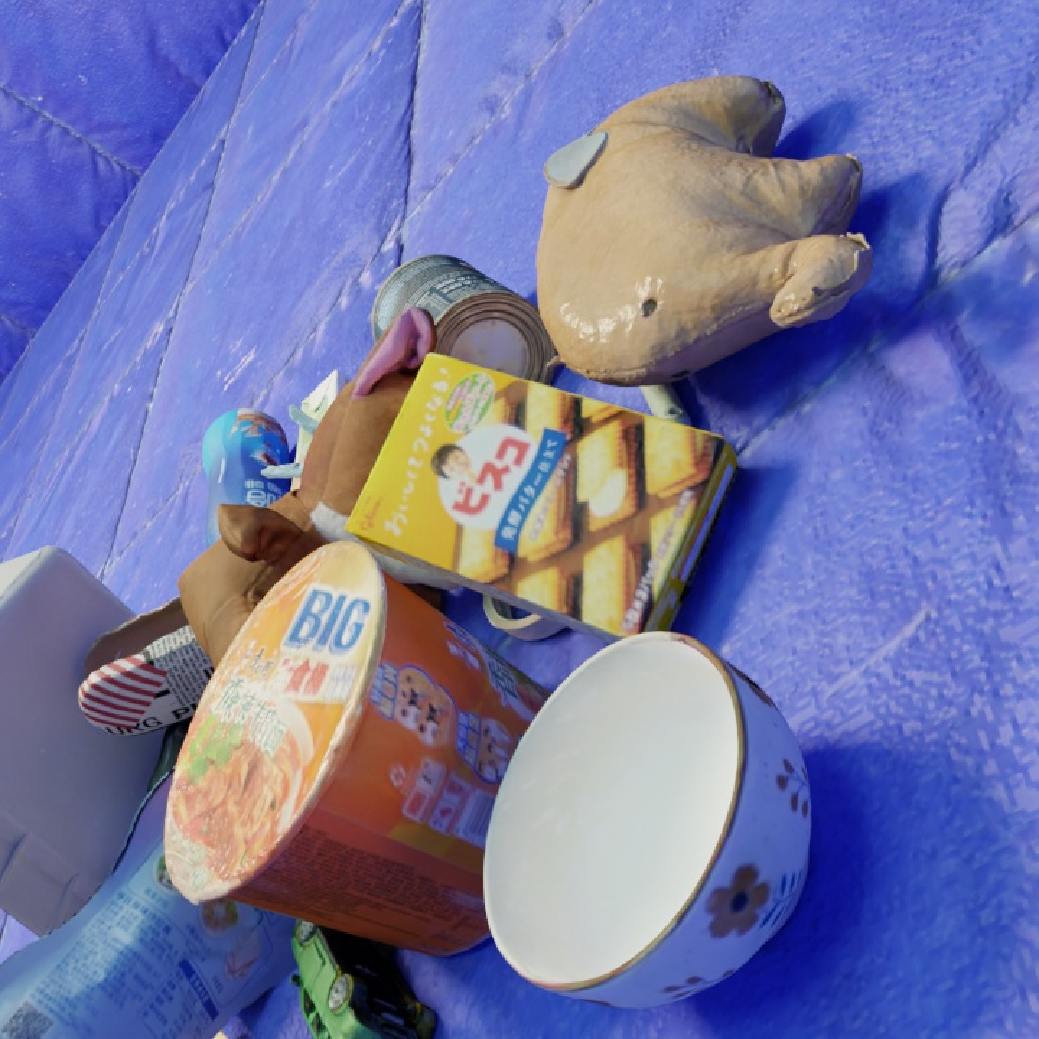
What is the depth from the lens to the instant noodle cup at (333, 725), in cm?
53.5
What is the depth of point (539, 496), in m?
0.522
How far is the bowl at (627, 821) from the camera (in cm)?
40.7
